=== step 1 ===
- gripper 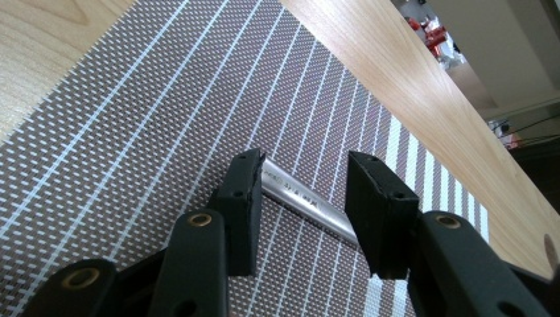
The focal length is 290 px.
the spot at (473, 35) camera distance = 132.5 cm
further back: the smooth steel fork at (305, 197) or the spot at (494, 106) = The spot at (494, 106)
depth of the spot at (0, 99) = 7.9 cm
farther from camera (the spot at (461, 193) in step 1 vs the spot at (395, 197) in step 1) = The spot at (461, 193) in step 1
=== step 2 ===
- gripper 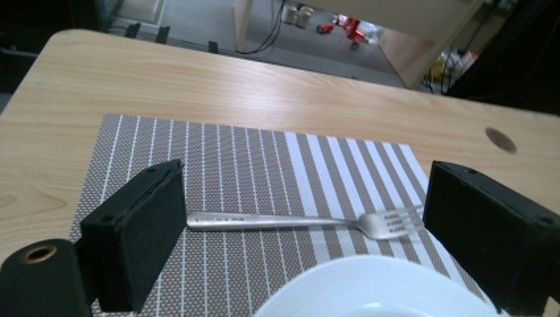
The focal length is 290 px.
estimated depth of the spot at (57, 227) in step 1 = 7.9 cm
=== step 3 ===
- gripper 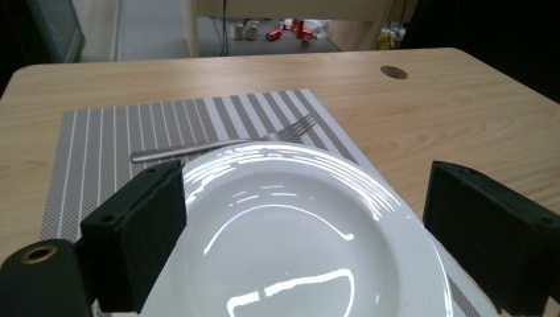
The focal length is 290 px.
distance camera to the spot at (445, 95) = 45.8 cm
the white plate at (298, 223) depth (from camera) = 23.6 cm
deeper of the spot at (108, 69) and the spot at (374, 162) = The spot at (108, 69)
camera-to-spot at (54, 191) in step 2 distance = 18.0 cm
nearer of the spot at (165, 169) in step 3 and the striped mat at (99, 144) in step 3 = The spot at (165, 169) in step 3
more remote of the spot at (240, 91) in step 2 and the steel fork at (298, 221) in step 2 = The spot at (240, 91) in step 2
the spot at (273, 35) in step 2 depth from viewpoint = 181.4 cm
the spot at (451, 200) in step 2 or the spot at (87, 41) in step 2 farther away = The spot at (87, 41) in step 2
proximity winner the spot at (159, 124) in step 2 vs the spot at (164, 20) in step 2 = The spot at (159, 124) in step 2
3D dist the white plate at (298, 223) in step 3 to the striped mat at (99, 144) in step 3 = 21.2 cm
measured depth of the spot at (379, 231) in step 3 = 21.7 cm
